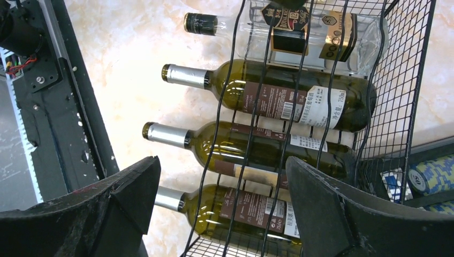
Should you shift left or right to be lined up with the wine bottle at (x=349, y=91)? Answer in JSON.
Answer:
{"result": "right"}
how far forward must the claw go to be level with the black bottle cap at (x=201, y=23)
Give it in inches. Answer in JSON.
Answer:
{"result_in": 10.5}
Quick one: depth of the wine bottle at (x=349, y=91) in inches? Answer in JSON.
Answer:
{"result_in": 11.2}
Gripper needs to go left or right to reach the wine rack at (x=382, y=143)? Answer in JSON.
Answer:
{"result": "right"}
Robot self-check: advance 2.8 inches in gripper direction; still short of the wine rack? Answer in JSON.
Answer:
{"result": true}
